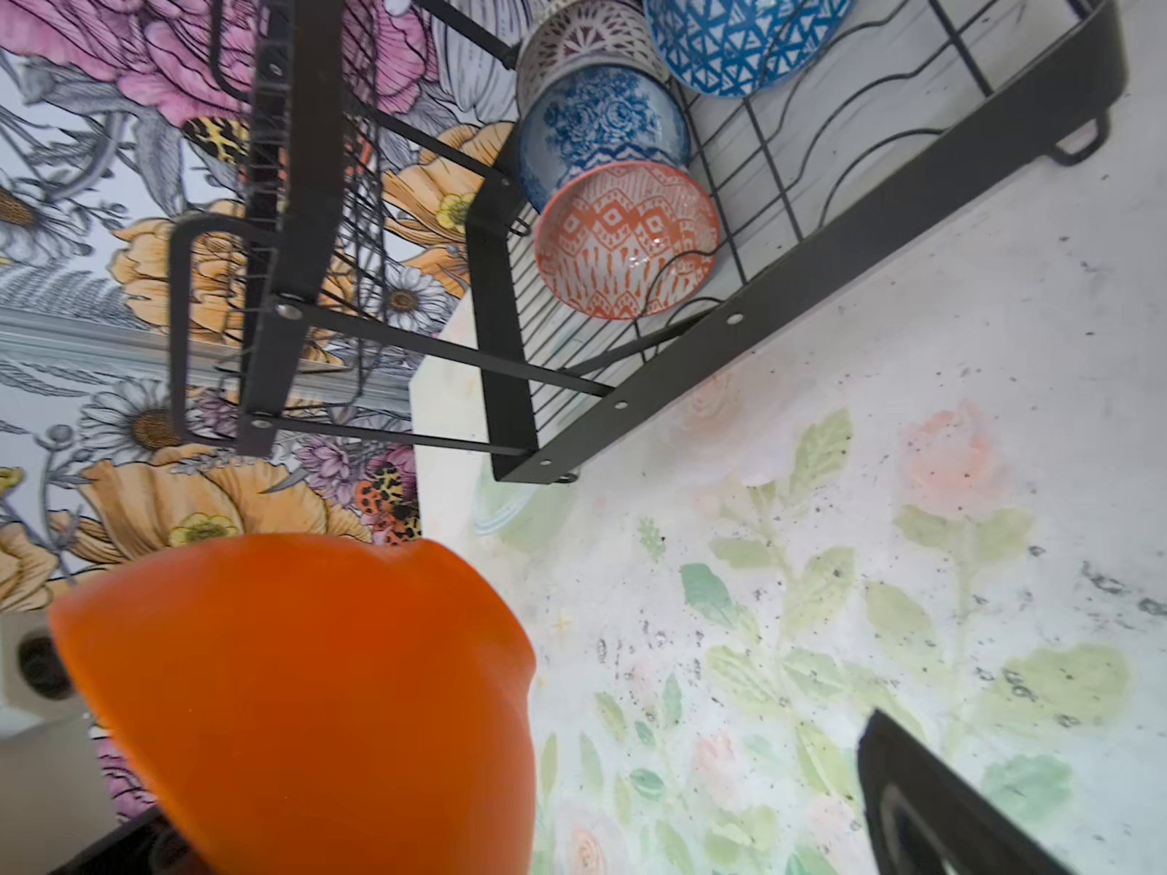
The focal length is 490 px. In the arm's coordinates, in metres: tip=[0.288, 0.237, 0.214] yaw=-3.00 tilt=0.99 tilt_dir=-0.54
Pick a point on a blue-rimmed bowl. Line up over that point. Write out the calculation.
Blue-rimmed bowl: pixel (602, 117)
Where the gripper would land: (943, 605)
Offset right in the picture ≈ -0.139 m
Offset up in the picture ≈ 0.264 m
Picture right, in the arm's axes = (cos(yaw), sin(yaw)) = (cos(-3.00), sin(-3.00)) = (-0.990, -0.141)
Picture up, in the arm's axes = (-sin(yaw), cos(yaw)) = (0.141, -0.990)
Move = offset right * picture right + offset up * picture up = -0.139 * (-0.990, -0.141) + 0.264 * (0.141, -0.990) = (0.175, -0.242) m
Target = tip + move = (0.288, 0.237) + (0.175, -0.242) = (0.463, -0.005) m
Length of the move = sqrt(0.175^2 + (-0.242)^2) = 0.299 m
Lined up to begin with (within 0.02 m)? 0.299 >= 0.02, so no
